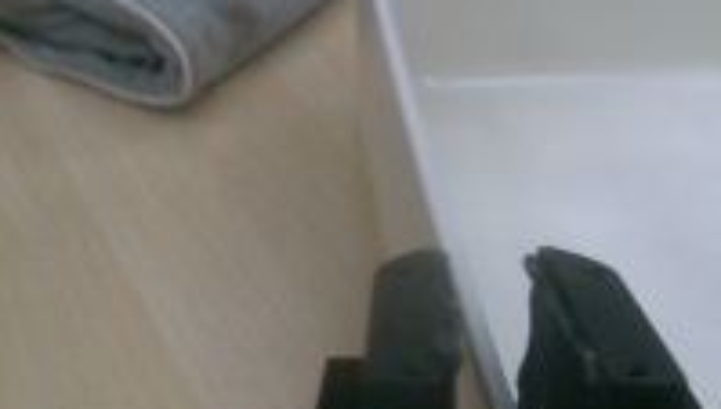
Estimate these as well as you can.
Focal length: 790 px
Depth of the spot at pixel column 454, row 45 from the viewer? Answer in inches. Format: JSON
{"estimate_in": 10.7}
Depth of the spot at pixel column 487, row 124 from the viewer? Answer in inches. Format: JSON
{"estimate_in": 10.6}
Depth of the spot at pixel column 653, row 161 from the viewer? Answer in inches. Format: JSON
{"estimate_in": 10.2}
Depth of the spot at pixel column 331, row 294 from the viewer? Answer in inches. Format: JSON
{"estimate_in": 8.7}
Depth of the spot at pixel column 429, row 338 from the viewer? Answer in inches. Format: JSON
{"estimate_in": 3.2}
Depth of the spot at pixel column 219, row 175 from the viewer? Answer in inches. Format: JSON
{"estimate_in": 9.9}
